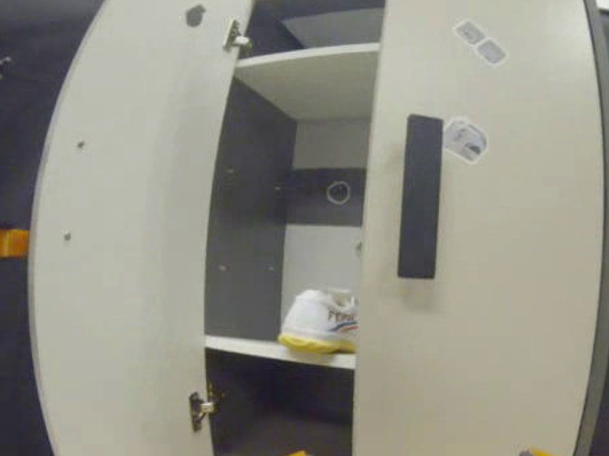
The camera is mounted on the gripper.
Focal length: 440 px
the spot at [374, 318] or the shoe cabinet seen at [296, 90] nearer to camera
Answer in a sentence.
Comparing the spot at [374, 318] with the shoe cabinet seen at [296, 90], the nearer to the camera is the spot at [374, 318].
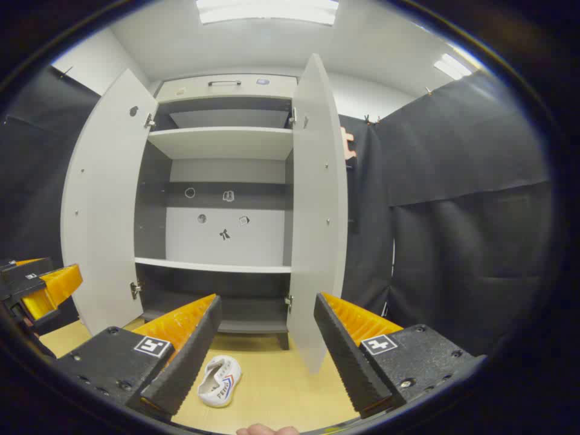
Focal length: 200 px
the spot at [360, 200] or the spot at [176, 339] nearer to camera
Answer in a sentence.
Comparing the spot at [360, 200] with the spot at [176, 339], the nearer to the camera is the spot at [176, 339].
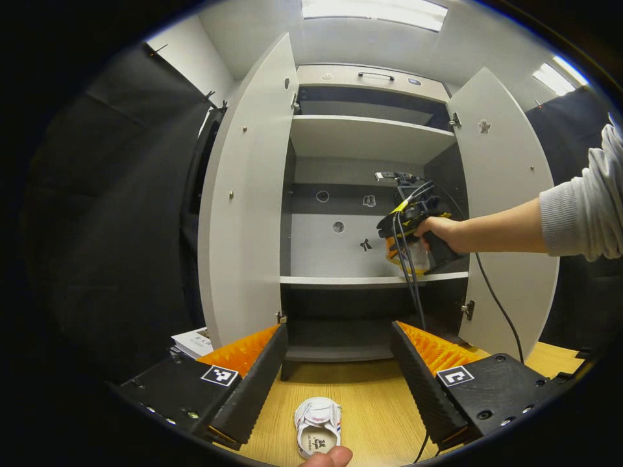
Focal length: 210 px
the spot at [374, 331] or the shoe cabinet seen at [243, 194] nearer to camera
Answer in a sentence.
Comparing the spot at [374, 331] with the shoe cabinet seen at [243, 194], the nearer to the camera is the shoe cabinet seen at [243, 194].
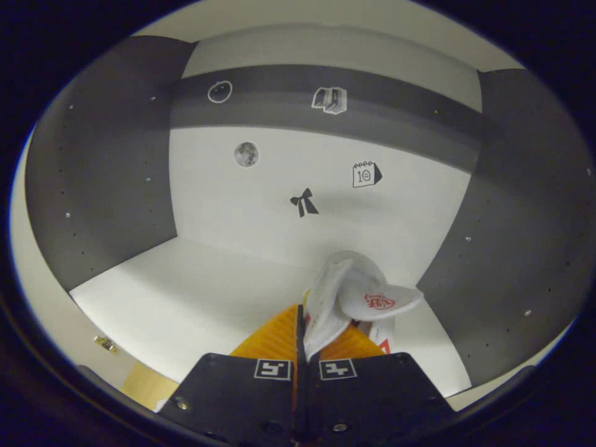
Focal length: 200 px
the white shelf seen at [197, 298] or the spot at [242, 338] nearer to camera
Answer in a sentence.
Comparing the white shelf seen at [197, 298] with the spot at [242, 338], the nearer to the camera is the spot at [242, 338].
